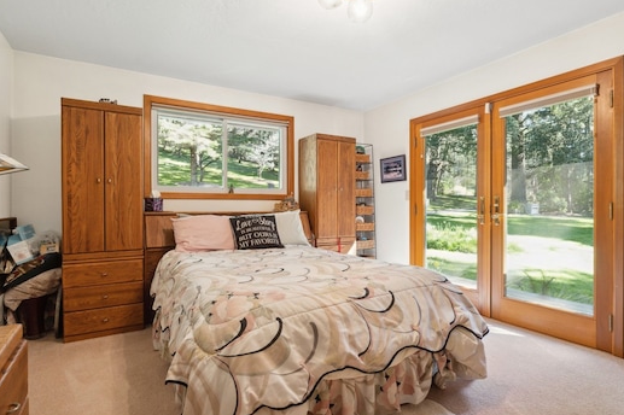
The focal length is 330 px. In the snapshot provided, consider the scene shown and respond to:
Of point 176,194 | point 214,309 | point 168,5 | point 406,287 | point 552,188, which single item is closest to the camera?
point 214,309

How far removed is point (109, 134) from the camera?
9.27ft

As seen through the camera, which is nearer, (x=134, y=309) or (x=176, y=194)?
(x=134, y=309)

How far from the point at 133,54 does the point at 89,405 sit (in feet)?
8.88

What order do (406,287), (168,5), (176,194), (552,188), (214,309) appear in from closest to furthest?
(214,309) < (406,287) < (168,5) < (552,188) < (176,194)

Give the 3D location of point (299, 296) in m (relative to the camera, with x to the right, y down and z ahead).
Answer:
(-0.05, 0.41, 1.54)

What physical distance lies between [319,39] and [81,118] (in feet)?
6.62

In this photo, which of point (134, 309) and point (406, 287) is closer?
point (406, 287)

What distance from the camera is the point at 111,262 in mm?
2812

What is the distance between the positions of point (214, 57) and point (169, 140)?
1.07m

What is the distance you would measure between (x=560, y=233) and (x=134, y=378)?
3304mm

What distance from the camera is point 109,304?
9.13 feet

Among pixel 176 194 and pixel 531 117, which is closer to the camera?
pixel 531 117

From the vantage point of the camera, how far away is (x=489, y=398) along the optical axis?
5.97 feet

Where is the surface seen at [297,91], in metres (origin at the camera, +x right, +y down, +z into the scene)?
(-0.17, -1.36, 3.92)

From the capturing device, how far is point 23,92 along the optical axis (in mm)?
2941

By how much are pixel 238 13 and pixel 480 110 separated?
238cm

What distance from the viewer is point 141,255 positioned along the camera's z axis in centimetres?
295

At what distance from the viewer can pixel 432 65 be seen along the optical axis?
10.5 ft

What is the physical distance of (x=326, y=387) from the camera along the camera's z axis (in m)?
1.45

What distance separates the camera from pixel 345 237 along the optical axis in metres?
4.14

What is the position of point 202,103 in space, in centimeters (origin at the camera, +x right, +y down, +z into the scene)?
(-119, -114, 366)

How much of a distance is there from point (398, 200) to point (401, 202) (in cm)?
4
